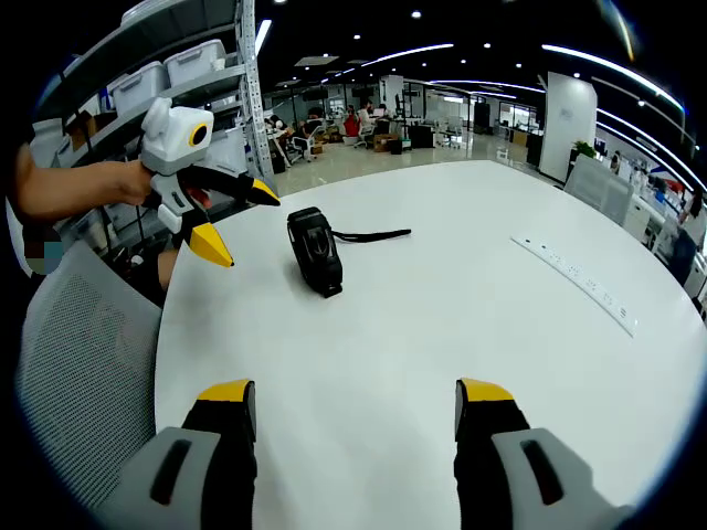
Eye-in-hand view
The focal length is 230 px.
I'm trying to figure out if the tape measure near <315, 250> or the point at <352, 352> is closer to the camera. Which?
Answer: Should be the point at <352, 352>.
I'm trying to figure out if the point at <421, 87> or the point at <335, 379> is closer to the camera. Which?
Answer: Should be the point at <335, 379>.
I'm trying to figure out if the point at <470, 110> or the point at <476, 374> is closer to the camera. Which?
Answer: Should be the point at <476, 374>.
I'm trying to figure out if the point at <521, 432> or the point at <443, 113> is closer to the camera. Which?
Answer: Should be the point at <521, 432>.
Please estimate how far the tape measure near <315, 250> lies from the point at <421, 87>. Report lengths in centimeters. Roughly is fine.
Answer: The distance is about 667 cm.
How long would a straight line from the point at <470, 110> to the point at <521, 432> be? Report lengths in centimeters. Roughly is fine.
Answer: Around 692 cm, point to point.
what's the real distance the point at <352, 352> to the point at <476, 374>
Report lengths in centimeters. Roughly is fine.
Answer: Just about 12 cm.
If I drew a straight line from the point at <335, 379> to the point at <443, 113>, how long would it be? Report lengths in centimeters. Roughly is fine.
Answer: The distance is about 641 cm.
